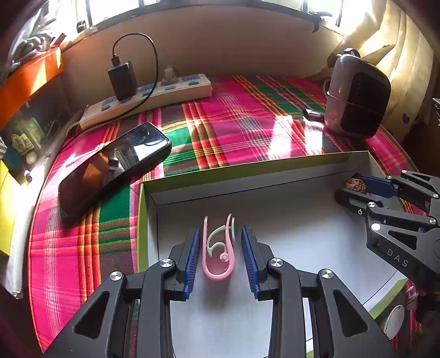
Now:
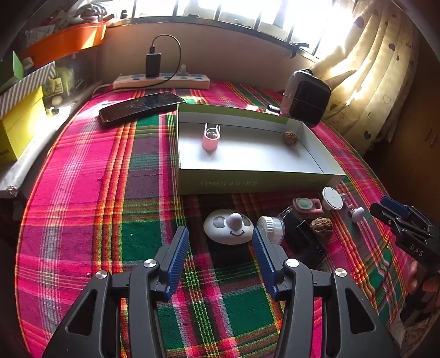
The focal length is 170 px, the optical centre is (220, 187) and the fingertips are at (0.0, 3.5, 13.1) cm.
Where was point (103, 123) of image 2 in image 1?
[62, 220]
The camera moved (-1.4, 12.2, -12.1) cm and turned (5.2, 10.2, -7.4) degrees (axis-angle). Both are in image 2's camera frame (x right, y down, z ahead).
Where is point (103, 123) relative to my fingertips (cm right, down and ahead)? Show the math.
In image 1: (62, 220)
Lens distortion: too large to triangulate
Depth by eye: about 20.8 cm
Right of the camera: about -18.3 cm
Down from the camera: about -10.0 cm
From the fingertips = (right, down, depth) - fingertips = (-18.3, -10.0, 20.8) - (0.0, 3.5, 13.1) = (-18.3, -13.5, 7.7) cm
Would the fingertips close on that exact spot? no
